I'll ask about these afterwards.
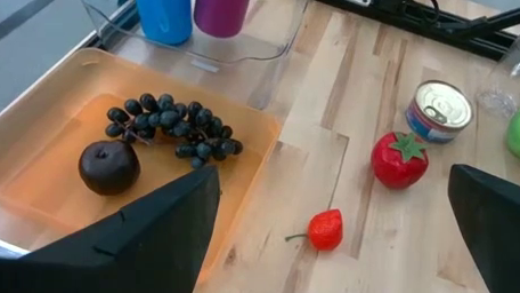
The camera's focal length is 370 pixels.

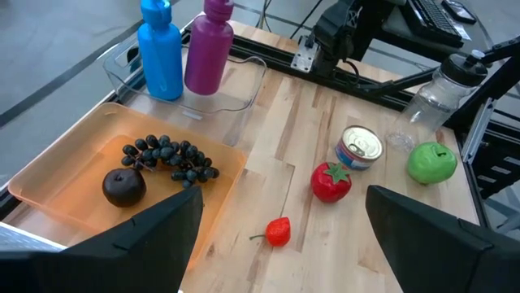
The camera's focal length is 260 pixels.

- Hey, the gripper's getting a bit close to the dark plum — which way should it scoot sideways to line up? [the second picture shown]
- Left.
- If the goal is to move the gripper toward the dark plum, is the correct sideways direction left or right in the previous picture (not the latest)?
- Left.
